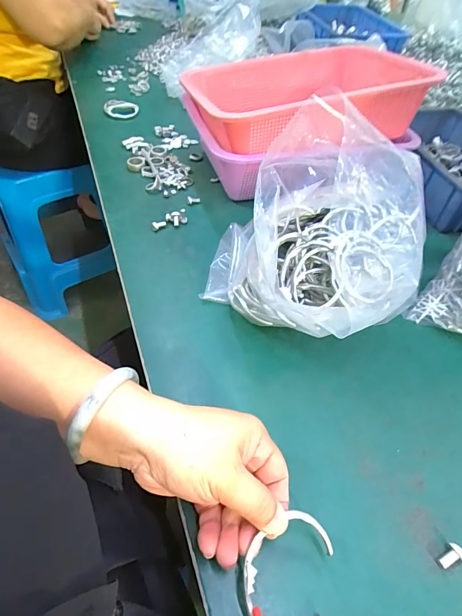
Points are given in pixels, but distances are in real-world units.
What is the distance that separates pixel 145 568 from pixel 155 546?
0.096ft

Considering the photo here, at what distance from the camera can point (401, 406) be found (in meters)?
0.324

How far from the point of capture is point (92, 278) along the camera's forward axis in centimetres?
119.7

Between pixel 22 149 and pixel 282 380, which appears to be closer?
pixel 282 380

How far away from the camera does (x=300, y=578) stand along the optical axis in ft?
0.770

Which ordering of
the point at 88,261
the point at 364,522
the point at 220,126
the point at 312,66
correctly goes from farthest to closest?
the point at 88,261
the point at 312,66
the point at 220,126
the point at 364,522

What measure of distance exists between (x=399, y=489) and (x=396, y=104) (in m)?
0.435

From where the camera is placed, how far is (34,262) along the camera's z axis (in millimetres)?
1122

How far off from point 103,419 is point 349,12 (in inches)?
52.57

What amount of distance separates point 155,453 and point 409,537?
7.54 inches

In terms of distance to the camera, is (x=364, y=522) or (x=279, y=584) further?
(x=364, y=522)

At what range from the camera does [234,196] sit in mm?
501

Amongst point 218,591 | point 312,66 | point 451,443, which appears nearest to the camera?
point 218,591

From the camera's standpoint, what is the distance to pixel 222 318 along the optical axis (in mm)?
371

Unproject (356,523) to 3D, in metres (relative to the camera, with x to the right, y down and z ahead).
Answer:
(0.089, 0.154, 0.258)

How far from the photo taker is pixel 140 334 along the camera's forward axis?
1.142ft

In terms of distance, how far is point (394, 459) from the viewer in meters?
0.290

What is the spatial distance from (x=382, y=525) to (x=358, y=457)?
4.8cm

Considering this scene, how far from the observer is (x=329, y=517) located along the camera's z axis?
0.845 ft

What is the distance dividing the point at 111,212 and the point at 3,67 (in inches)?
24.88

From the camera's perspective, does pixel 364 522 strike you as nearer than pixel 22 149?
Yes

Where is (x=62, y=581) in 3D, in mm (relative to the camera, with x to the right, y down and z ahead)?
(-67, 109, 144)

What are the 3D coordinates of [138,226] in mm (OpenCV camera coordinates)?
(-117, -103, 453)
